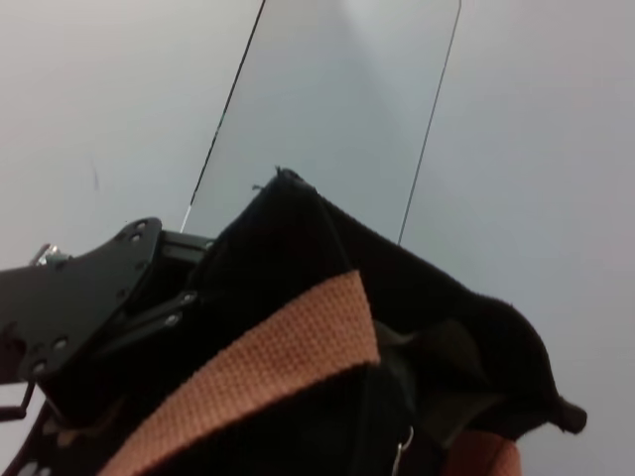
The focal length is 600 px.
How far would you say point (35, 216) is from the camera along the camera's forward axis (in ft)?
2.53

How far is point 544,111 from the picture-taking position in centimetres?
68.6

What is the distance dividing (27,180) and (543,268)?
62.3cm

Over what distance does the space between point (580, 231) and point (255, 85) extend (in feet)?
1.90

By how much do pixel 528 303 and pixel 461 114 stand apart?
0.848 ft

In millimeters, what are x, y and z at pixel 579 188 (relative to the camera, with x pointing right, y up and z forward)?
(266, 53, 632)

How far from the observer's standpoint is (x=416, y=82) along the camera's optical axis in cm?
80.4

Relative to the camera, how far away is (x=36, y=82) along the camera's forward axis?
29.95 inches

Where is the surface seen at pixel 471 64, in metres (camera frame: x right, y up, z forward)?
(0.186, 0.221, 0.764)

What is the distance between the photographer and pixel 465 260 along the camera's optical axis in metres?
0.67

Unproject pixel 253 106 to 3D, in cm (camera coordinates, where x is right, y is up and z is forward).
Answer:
(-11.4, 21.4, 96.8)

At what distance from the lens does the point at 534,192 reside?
0.66 metres

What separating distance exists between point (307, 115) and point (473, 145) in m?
0.28

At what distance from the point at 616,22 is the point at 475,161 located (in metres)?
0.21

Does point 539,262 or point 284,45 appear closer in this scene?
point 539,262

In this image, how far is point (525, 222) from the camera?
65.1 cm

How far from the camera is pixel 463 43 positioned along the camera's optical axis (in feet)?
2.57

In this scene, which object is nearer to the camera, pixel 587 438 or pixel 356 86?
pixel 587 438

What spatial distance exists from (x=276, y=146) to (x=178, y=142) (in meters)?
0.15

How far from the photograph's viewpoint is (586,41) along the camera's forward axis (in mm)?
686
